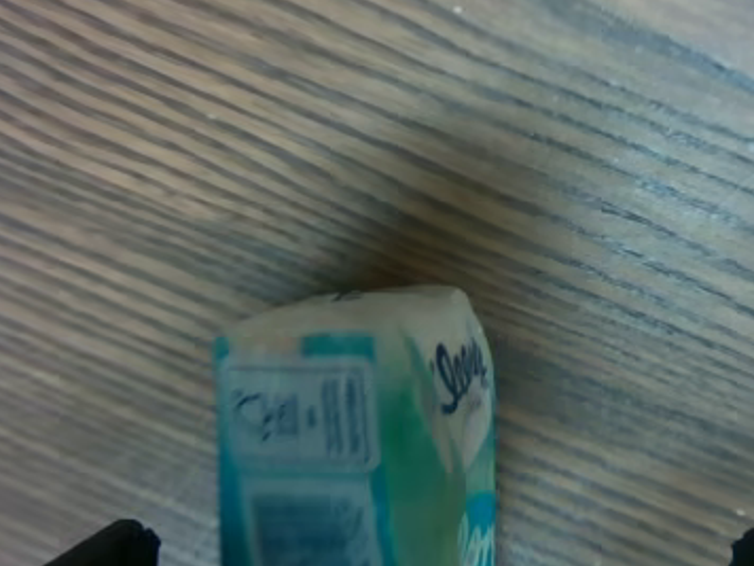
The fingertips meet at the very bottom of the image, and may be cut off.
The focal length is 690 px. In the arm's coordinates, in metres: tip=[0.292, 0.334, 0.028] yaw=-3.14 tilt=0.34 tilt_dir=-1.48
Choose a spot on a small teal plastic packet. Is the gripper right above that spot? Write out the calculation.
Small teal plastic packet: at (354, 372)
Where the gripper would land: (458, 560)
Gap right in the picture ≈ -0.012 m
Gap up in the picture ≈ 0.028 m
Picture right, in the arm's axes = (cos(yaw), sin(yaw)) = (cos(-3.14), sin(-3.14)) = (-1.000, -0.002)
Picture up, in the arm's axes = (-sin(yaw), cos(yaw)) = (0.002, -1.000)
Move = gap right · picture right + gap up · picture up = -0.012 · (-1.000, -0.002) + 0.028 · (0.002, -1.000) = (0.012, -0.028) m
New position = tip + move = (0.292, 0.334) + (0.012, -0.028) = (0.304, 0.306) m
Distance to move = √(0.012² + (-0.028)²) = 0.030 m
Lined up (within 0.02 m)? 0.030 ≥ 0.02, so no
